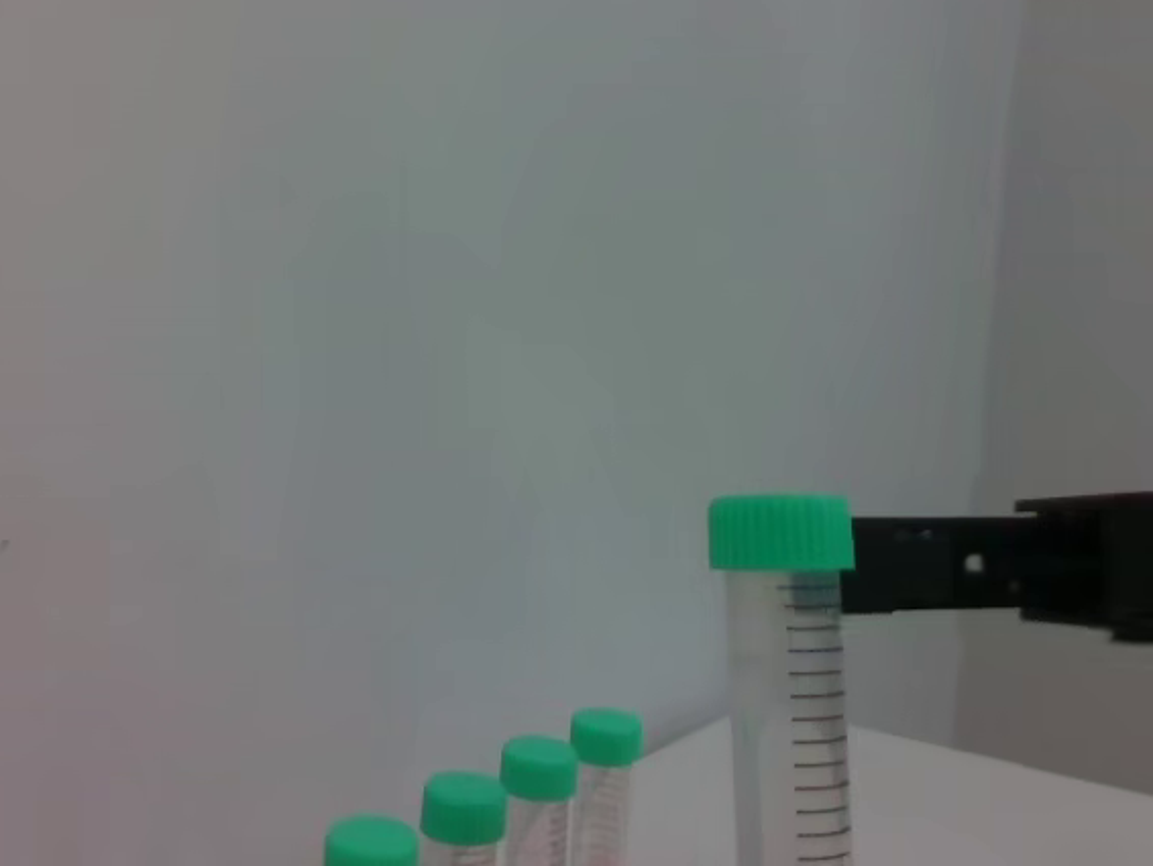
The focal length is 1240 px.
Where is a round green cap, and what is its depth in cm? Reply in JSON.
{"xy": [463, 814], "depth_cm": 33.9}
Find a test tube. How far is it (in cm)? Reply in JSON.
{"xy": [608, 738], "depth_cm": 39.2}
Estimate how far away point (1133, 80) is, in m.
1.045
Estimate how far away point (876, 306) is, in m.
0.948
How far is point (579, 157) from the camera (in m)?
0.646
